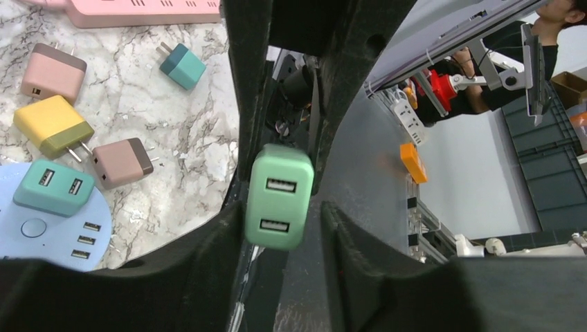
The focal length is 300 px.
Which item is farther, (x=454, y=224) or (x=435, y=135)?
(x=435, y=135)

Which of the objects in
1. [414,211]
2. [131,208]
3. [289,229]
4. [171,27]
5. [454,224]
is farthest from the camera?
[454,224]

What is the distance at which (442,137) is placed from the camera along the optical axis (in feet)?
8.610

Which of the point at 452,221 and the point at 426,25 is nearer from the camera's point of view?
the point at 426,25

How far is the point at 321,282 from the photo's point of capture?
1.585 feet

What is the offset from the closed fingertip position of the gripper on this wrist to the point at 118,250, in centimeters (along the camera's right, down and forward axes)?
(-16.8, 6.1, 14.3)

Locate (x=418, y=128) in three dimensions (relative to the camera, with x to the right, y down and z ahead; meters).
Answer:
(0.381, -0.127, 0.935)

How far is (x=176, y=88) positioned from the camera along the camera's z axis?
39.9 cm

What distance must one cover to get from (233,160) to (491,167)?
2360 millimetres

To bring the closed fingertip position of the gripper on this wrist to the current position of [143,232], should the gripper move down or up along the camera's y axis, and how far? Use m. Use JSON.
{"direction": "down", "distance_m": 0.047}

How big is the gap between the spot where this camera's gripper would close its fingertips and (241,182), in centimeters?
29.1

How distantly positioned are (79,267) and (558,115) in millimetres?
2725

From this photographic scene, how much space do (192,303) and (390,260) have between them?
0.162ft

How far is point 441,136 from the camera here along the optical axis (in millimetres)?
2637

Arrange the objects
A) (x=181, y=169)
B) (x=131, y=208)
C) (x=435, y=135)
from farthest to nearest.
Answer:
(x=435, y=135) > (x=181, y=169) > (x=131, y=208)

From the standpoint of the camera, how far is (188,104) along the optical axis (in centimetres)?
40.5

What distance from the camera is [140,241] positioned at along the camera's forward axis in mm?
310

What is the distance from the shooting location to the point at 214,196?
39.1 centimetres

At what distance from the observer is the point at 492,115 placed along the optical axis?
240.6cm

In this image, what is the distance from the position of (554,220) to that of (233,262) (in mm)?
2336

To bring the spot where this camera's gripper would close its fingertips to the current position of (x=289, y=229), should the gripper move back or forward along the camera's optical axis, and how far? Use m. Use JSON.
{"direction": "back", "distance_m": 0.020}

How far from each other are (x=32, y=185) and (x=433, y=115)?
159.3cm

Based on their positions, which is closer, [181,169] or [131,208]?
[131,208]

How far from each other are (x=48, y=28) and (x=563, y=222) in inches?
94.68

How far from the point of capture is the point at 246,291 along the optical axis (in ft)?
1.243

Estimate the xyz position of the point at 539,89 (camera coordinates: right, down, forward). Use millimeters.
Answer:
(455, -150, 555)

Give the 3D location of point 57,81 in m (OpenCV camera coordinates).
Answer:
(-0.222, -0.082, 0.276)
